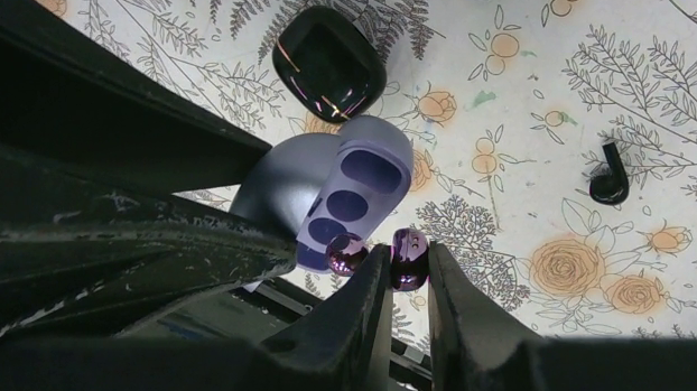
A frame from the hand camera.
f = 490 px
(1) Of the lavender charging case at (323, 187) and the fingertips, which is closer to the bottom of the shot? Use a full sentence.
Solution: The fingertips are nearer the bottom of the shot than the lavender charging case at (323, 187).
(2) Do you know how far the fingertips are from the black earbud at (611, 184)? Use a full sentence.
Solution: The distance separating the black earbud at (611, 184) from the fingertips is 13.2 centimetres.
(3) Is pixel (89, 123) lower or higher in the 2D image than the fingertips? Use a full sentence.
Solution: Pixel (89, 123) is higher in the 2D image.
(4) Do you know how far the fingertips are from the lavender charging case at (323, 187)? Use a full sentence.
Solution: The distance separating the lavender charging case from the fingertips is 3.8 centimetres.
